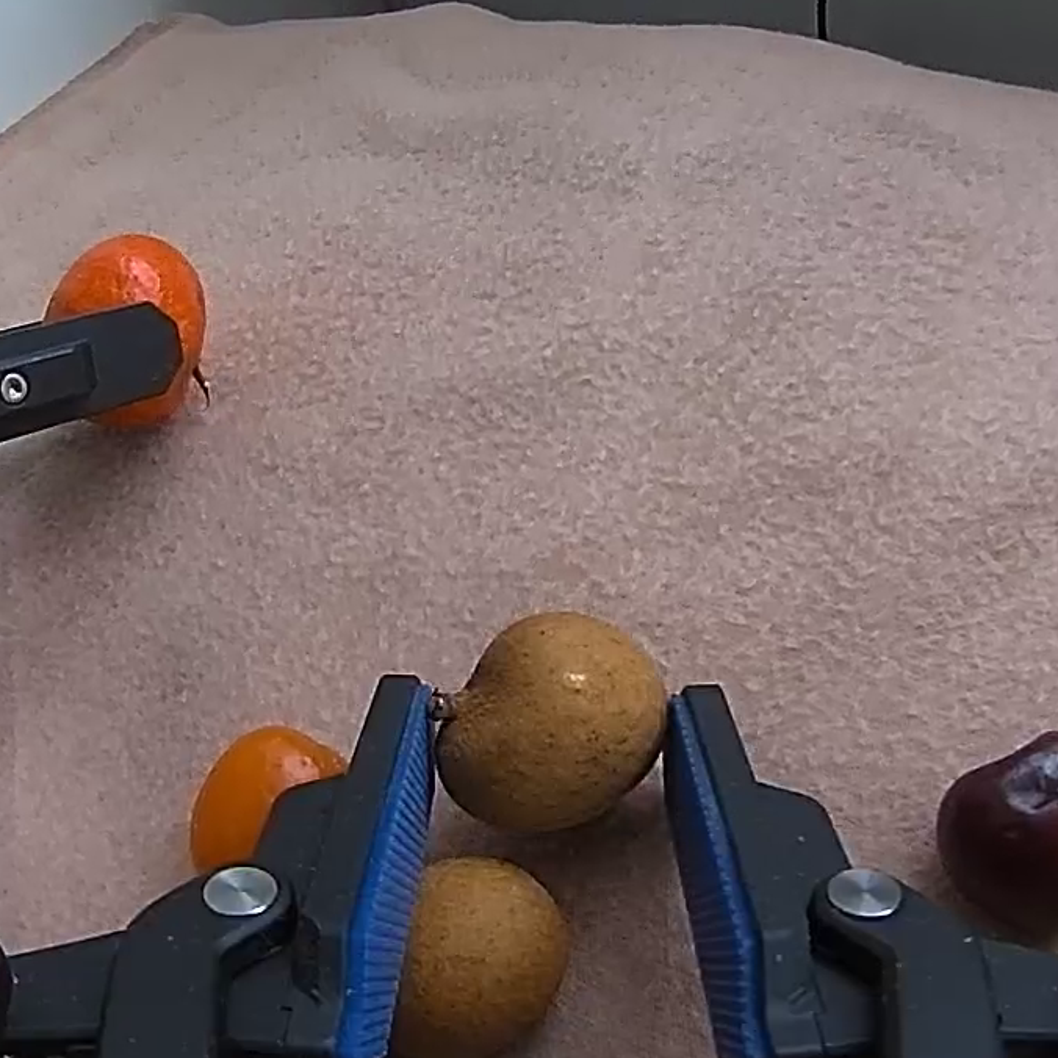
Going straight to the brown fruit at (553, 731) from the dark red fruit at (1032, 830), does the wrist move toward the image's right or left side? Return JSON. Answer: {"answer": "left"}
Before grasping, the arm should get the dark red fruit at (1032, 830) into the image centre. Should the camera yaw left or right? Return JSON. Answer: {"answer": "right"}
